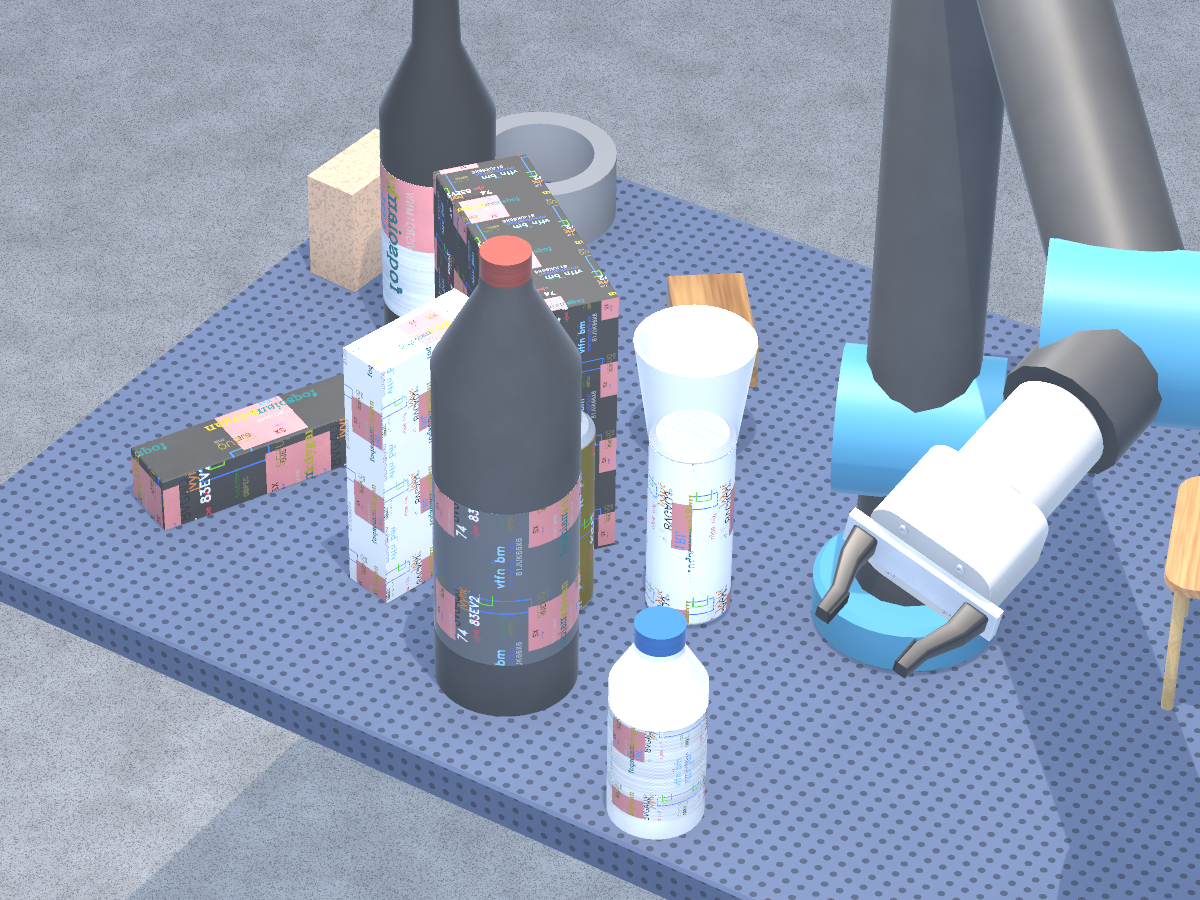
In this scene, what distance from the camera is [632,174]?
4.466 metres

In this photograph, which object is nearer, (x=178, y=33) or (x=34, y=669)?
(x=34, y=669)

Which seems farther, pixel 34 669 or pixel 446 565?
pixel 34 669

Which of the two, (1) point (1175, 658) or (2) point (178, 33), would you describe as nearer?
(1) point (1175, 658)

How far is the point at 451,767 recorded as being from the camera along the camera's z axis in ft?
8.259

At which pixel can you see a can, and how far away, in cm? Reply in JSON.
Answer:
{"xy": [690, 514], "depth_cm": 256.6}

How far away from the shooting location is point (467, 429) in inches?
95.64

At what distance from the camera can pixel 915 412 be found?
2.502 meters

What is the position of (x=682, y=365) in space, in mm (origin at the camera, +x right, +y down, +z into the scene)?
(54, -55, 2768)

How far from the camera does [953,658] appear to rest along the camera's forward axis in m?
2.587

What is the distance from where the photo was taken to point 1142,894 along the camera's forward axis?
2.436m

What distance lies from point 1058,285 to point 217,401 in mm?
841

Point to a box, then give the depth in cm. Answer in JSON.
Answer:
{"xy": [347, 215], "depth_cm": 286.9}

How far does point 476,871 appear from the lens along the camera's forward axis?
3.607 metres

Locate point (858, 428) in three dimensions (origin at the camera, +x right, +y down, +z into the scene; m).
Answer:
(0.153, -0.013, 2.505)

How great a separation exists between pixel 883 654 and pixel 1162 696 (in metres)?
0.171

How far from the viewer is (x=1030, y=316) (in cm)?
426.9

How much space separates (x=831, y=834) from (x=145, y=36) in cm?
239.1

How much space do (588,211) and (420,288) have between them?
0.195 meters
